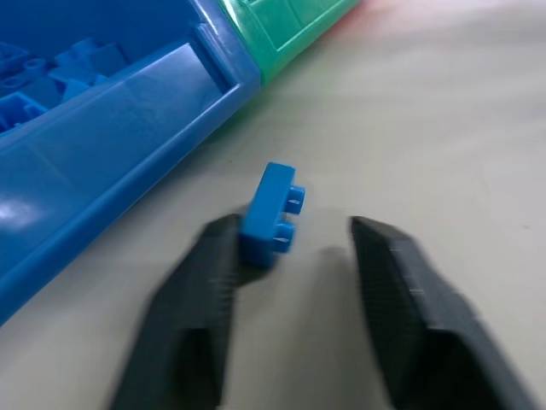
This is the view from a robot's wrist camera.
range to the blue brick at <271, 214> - 100 mm.
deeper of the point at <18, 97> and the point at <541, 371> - The point at <18, 97>.
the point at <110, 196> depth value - 80 mm.
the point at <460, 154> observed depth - 132 mm.
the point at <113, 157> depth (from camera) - 82 mm.
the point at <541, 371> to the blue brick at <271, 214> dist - 75 mm.
